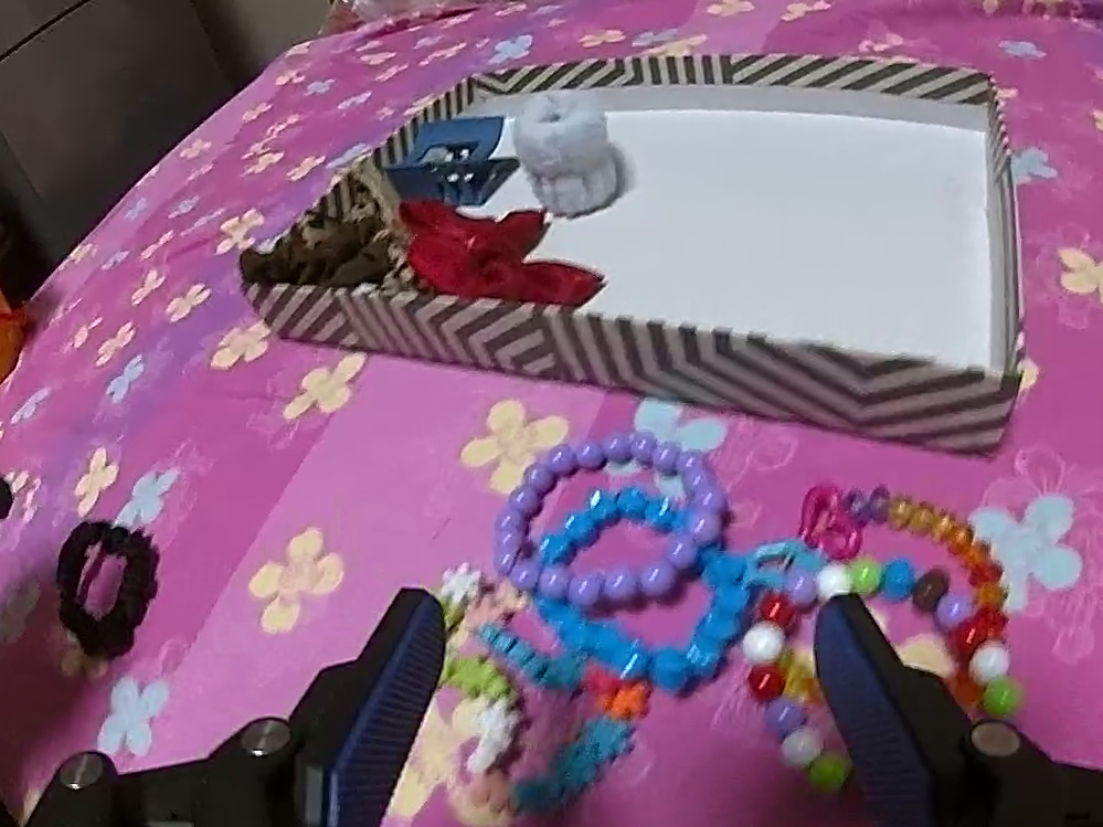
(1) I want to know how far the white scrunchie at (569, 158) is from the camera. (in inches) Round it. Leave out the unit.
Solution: 11
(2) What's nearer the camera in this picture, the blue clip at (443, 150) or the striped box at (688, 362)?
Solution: striped box
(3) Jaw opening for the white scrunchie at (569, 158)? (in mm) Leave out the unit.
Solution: 44
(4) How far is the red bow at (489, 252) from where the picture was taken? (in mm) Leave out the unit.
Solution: 273
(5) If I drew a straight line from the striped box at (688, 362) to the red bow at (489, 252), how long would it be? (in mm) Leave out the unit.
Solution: 116
